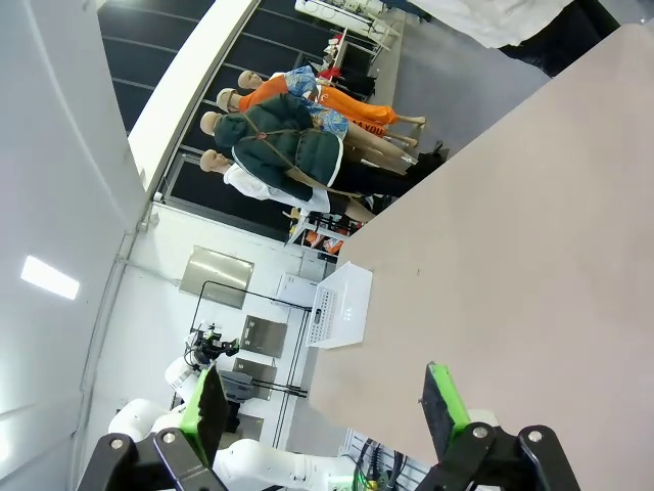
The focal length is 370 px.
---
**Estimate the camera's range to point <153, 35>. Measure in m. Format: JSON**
{"result_m": 3.92}

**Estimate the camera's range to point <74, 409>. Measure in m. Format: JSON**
{"result_m": 3.02}

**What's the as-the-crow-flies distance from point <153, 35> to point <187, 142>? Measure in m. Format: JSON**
{"result_m": 1.63}

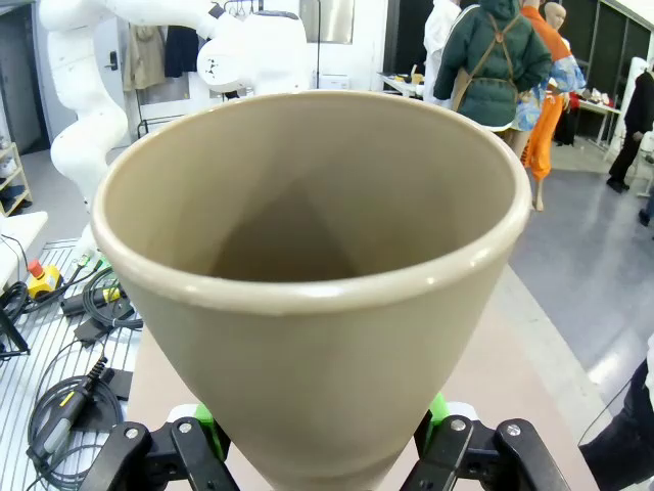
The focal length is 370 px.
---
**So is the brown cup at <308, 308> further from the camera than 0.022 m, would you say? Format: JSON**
{"result": true}

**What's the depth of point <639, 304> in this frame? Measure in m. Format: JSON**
{"result_m": 1.79}

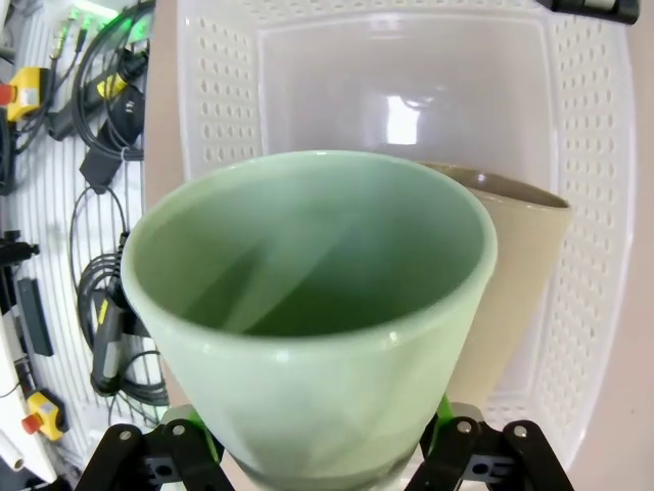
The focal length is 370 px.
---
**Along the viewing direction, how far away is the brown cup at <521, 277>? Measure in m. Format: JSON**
{"result_m": 0.14}

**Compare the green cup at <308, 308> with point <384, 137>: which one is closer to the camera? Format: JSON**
{"result": "green cup at <308, 308>"}

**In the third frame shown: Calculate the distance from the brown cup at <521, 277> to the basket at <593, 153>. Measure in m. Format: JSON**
{"result_m": 0.09}

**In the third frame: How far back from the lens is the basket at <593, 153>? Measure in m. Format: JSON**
{"result_m": 0.15}

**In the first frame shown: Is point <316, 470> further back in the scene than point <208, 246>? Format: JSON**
{"result": false}

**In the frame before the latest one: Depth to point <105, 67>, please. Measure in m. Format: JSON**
{"result_m": 2.87}

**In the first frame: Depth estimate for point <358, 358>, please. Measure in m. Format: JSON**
{"result_m": 0.90}

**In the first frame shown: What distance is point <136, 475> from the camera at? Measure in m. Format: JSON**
{"result_m": 0.08}

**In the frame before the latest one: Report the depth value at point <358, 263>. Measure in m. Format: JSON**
{"result_m": 0.13}

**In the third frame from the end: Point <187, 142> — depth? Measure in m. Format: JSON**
{"result_m": 4.41}

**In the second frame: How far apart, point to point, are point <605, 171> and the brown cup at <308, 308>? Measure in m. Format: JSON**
{"result_m": 4.99}

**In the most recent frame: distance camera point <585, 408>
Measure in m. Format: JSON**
{"result_m": 0.15}

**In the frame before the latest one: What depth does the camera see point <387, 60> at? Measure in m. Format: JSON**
{"result_m": 3.71}

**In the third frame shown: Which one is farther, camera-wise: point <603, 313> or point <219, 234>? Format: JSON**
{"result": "point <603, 313>"}

